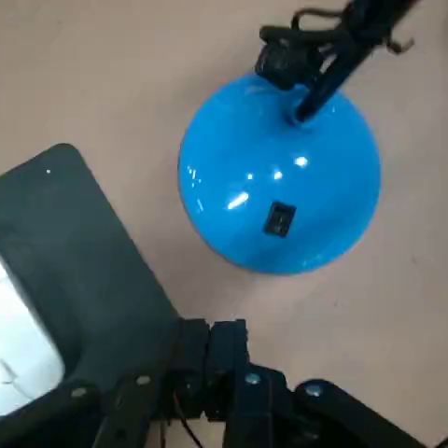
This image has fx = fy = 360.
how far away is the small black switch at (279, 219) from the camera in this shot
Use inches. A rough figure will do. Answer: roughly 8 in
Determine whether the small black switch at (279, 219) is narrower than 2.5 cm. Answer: yes
